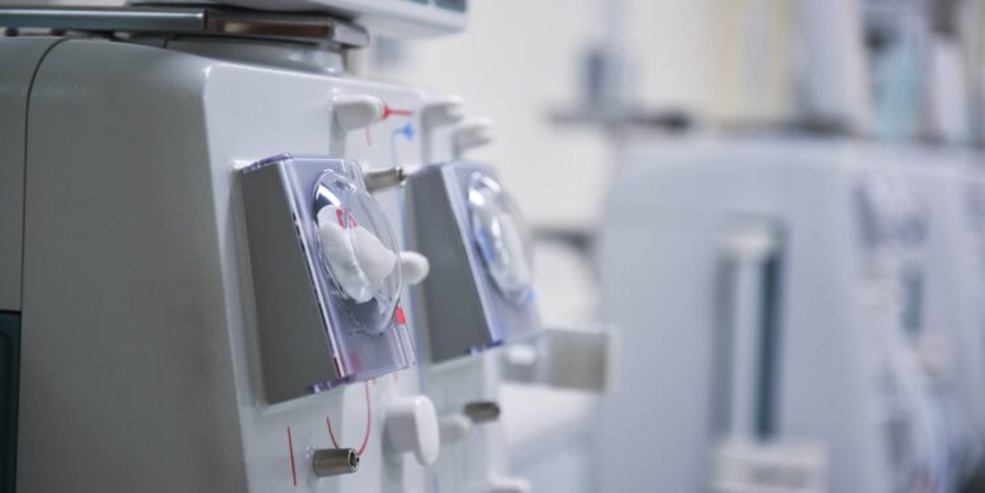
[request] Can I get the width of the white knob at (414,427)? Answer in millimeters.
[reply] That'd be about 34 millimeters.
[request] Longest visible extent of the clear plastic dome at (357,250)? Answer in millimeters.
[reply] 97 millimeters.
